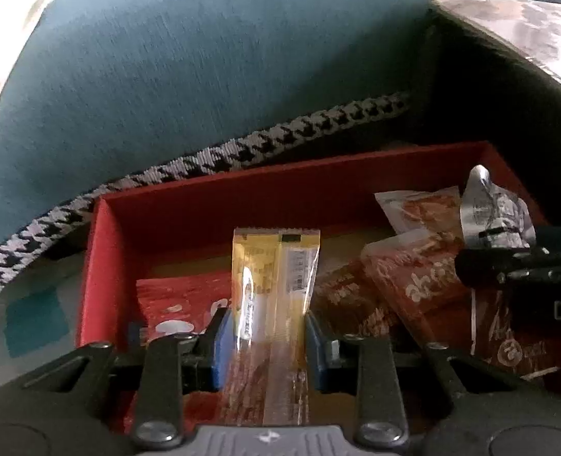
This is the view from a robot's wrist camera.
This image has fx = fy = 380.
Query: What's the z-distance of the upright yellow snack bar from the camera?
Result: 16 cm
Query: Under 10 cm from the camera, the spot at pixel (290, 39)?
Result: no
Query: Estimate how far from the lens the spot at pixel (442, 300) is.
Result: 20 cm
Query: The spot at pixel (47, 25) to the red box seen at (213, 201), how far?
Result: 21 cm
